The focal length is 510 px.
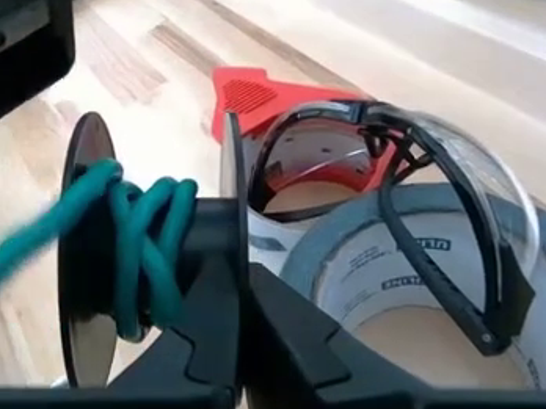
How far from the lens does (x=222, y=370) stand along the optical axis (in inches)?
2.44

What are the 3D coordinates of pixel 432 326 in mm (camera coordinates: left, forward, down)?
(-70, 244, 55)

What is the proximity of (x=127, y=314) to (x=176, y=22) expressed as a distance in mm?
402

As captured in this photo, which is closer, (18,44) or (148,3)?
(18,44)

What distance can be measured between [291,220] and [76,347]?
148 millimetres

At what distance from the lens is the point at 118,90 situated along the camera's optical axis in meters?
0.40

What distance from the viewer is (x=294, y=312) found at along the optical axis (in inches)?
3.19

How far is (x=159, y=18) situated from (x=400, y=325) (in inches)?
13.93

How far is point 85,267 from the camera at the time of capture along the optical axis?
100 millimetres

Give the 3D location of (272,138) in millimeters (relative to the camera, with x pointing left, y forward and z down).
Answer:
(1, 239, -31)

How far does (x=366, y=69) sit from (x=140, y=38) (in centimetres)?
20.9

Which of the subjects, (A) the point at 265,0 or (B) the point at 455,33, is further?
(A) the point at 265,0

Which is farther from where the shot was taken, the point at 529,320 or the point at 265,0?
the point at 265,0

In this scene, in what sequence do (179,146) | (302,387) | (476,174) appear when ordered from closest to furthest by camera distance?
(302,387)
(476,174)
(179,146)

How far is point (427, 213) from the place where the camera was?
0.629ft

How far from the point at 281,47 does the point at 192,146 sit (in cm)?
11.3

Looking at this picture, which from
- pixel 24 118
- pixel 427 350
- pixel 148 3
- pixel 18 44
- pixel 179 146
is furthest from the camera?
pixel 148 3

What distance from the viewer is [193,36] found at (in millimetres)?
430

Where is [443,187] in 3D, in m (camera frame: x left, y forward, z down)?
(-0.060, 0.197, -0.006)

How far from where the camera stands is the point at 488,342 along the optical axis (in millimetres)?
151

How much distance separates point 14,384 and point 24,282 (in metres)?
0.07

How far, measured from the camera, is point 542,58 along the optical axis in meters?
0.34

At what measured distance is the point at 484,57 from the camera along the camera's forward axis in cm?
34.8
